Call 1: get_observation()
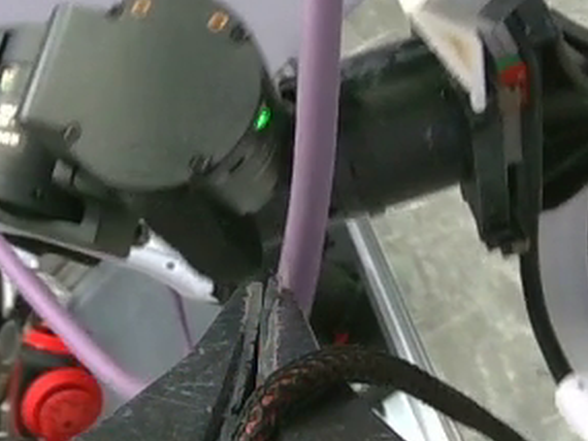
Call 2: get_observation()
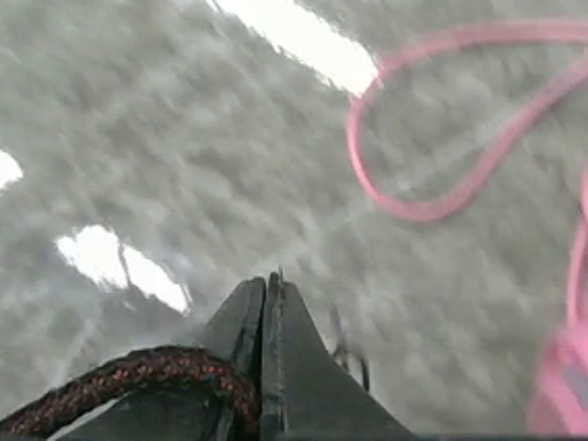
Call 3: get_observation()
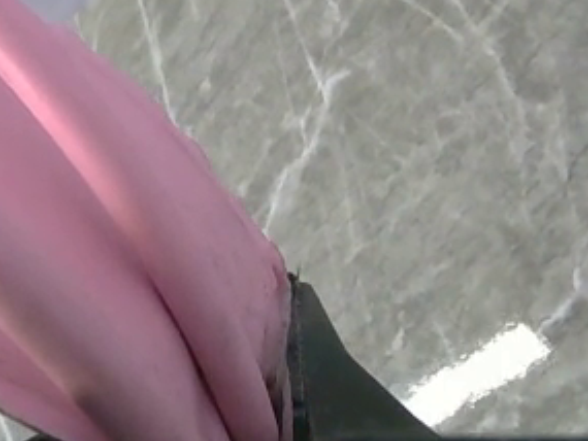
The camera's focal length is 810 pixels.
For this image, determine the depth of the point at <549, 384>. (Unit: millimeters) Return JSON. {"estimate_mm": 418}
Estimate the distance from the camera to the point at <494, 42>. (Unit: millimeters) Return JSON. {"estimate_mm": 442}
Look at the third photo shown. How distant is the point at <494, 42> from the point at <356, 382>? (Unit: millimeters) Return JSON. {"estimate_mm": 380}
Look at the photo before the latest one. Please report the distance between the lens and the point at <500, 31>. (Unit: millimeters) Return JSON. {"estimate_mm": 359}
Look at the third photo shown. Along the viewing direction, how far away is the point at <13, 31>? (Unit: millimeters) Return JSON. {"estimate_mm": 81}
